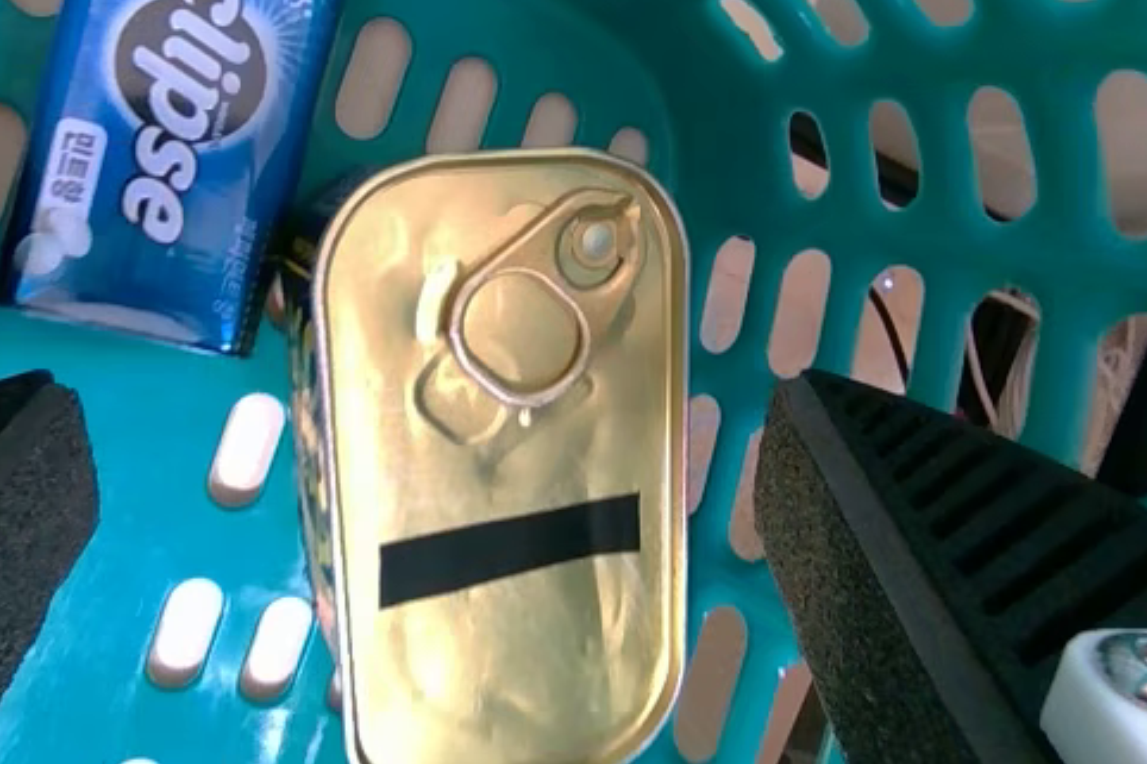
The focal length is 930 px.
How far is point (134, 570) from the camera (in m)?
0.17
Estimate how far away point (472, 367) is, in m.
0.13
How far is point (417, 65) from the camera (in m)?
0.17
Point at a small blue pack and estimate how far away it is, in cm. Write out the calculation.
Pixel: (198, 10)
Edges: (56, 43), (312, 107)
Apparent span = sqrt((312 - 56)**2 + (107 - 43)**2) = 264 px
Actual span ~ 3.6 cm
Depth = focal length * actual span / apparent span = 930 * 3.6 / 264 = 12.7 cm
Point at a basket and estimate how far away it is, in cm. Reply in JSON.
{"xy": [669, 8], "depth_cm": 16.3}
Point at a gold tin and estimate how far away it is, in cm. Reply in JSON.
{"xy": [500, 329], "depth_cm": 13.2}
